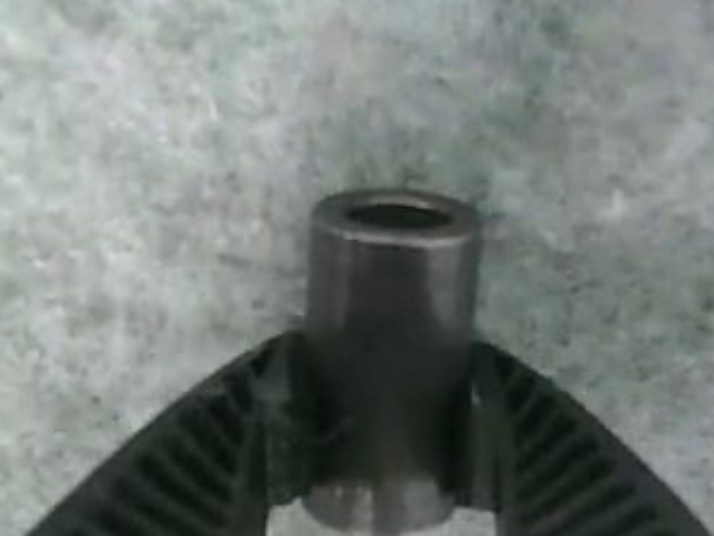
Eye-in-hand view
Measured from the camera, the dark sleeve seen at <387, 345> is 11.3 centimetres away.
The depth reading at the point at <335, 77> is 12.3 centimetres.
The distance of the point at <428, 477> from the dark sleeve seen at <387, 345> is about 1.6 centimetres.
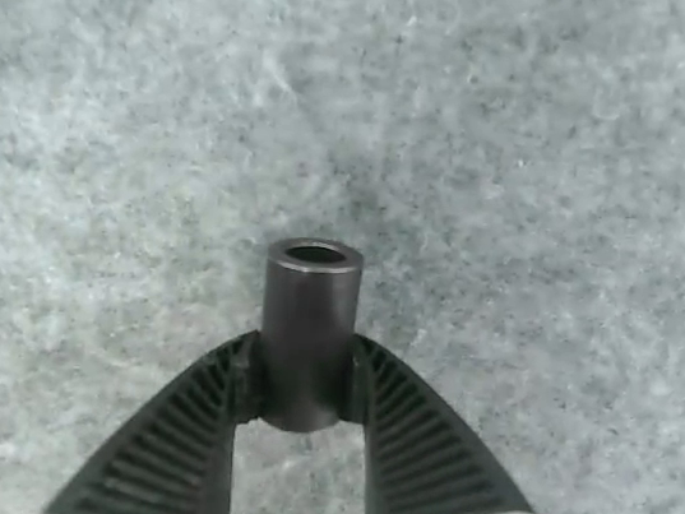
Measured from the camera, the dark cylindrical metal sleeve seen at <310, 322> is 11.2 centimetres away.
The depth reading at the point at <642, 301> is 14.5 centimetres.
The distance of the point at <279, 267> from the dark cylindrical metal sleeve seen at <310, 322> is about 1.2 centimetres.
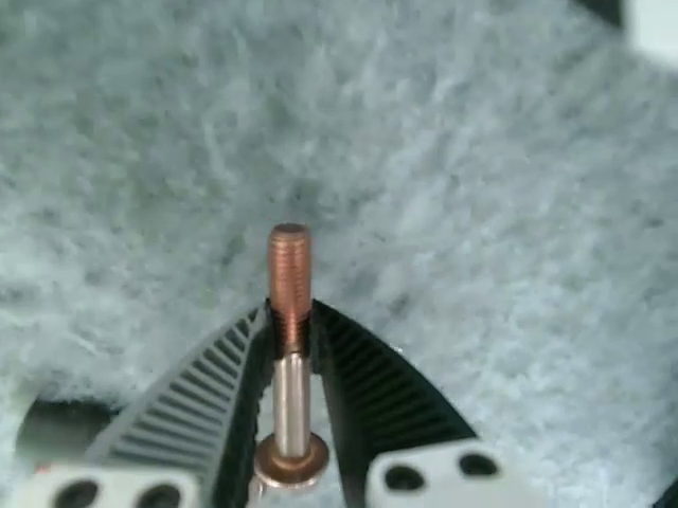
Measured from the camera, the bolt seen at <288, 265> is 11.2 centimetres away.
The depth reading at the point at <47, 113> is 10.7 centimetres.
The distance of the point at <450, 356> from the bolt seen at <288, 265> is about 6.6 centimetres.
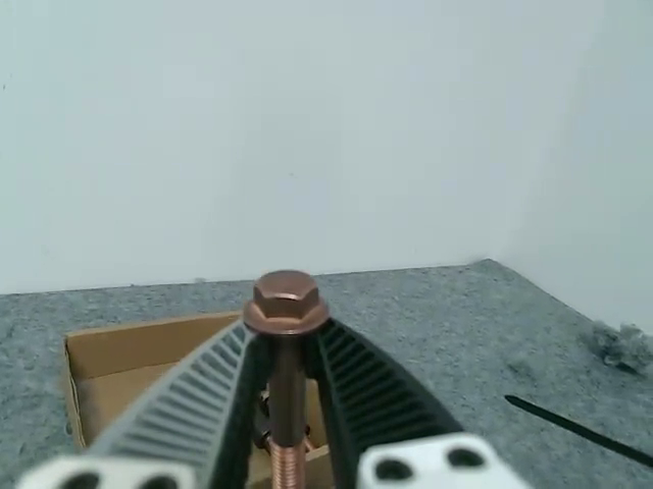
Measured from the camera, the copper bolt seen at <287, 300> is 11.6 centimetres away.
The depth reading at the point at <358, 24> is 50.9 centimetres.
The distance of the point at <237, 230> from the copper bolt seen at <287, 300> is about 46.2 centimetres.
